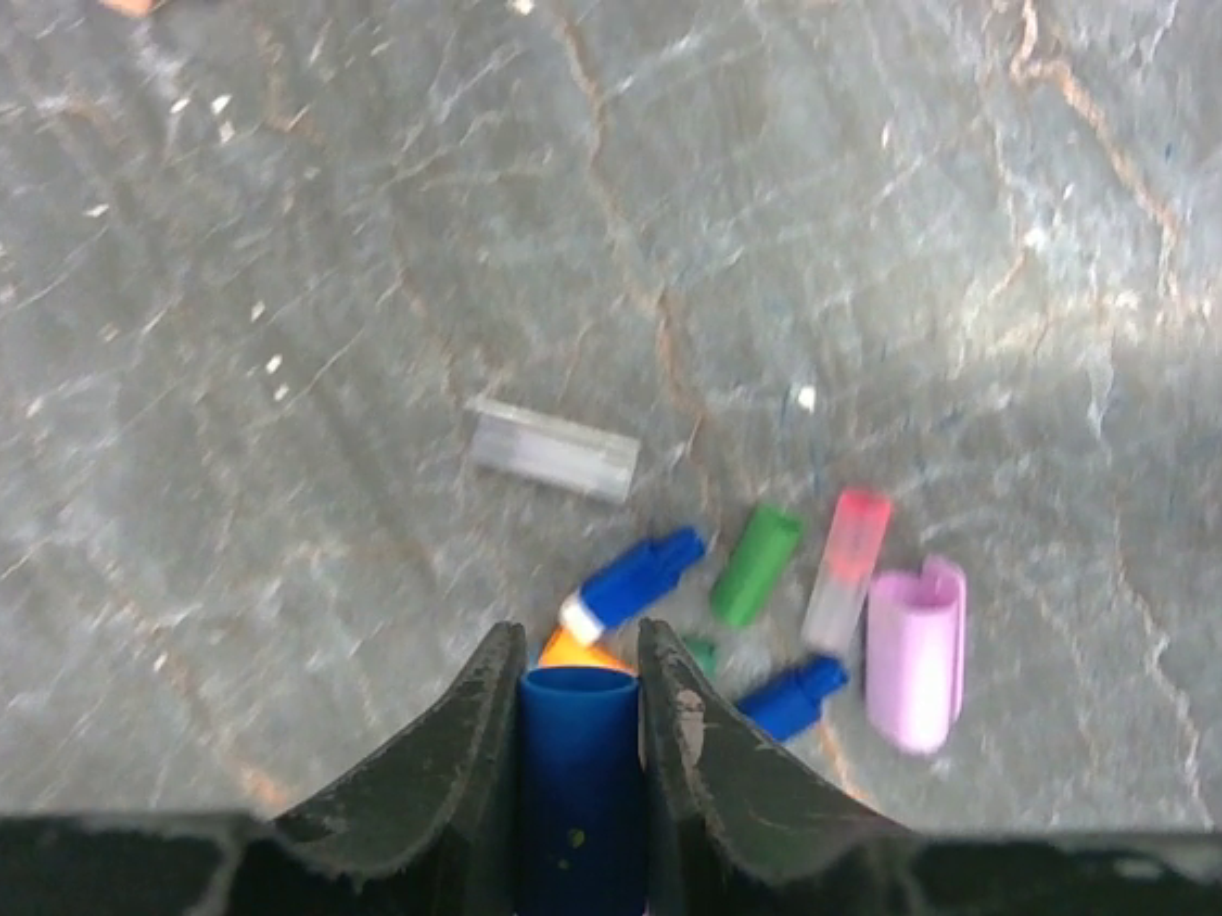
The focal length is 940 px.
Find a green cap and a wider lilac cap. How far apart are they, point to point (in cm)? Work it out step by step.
Green cap: at (769, 537), depth ≈ 22.6 cm
Wider lilac cap: at (917, 602), depth ≈ 21.9 cm
Difference across the image ≈ 3.6 cm
Depth difference = 22.6 - 21.9 = 0.7 cm
Total distance = sqrt(difference across the image^2 + depth difference^2) = sqrt(3.6^2 + 0.7^2) = 3.7 cm
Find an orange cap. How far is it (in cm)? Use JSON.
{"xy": [565, 652], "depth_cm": 12.6}
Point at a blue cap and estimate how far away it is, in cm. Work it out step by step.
Position in the image: (637, 580)
Opposite edges: (591, 611), (697, 536)
Apparent span = sqrt((697 - 591)^2 + (611 - 536)^2) = 130 px
Physical span ≈ 3.2 cm
Depth = focal length * physical span / apparent span = 940 * 3.2 / 130 = 23.1 cm
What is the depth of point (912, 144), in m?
0.197
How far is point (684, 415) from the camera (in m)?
0.226
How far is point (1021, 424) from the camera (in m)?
0.215
